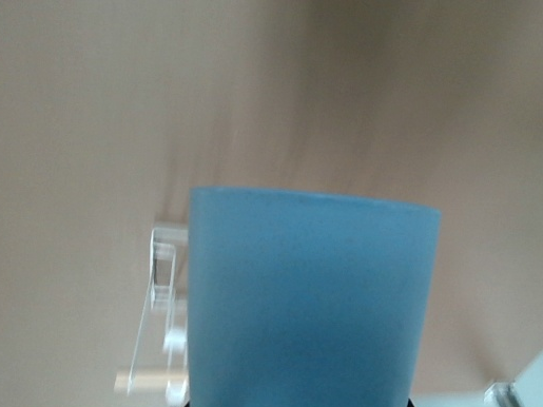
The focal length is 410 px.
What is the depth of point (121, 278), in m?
0.54
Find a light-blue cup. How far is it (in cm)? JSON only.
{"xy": [313, 349], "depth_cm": 9.7}
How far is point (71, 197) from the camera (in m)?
0.45
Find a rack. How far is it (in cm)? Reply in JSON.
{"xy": [176, 340], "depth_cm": 40.7}
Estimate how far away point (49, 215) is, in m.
0.46
